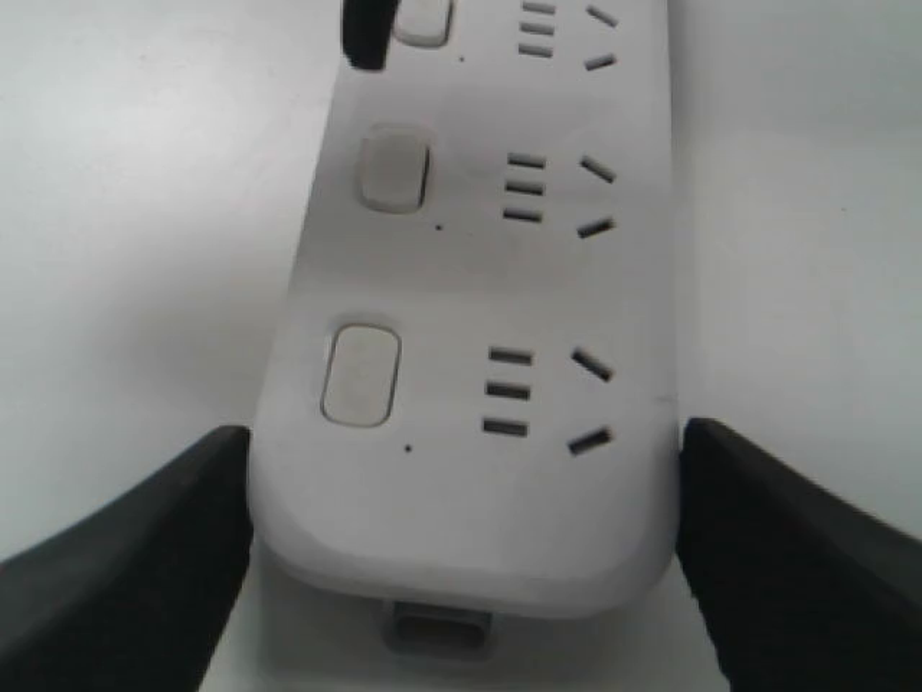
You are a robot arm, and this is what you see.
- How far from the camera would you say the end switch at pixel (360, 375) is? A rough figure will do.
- Around 0.12 m
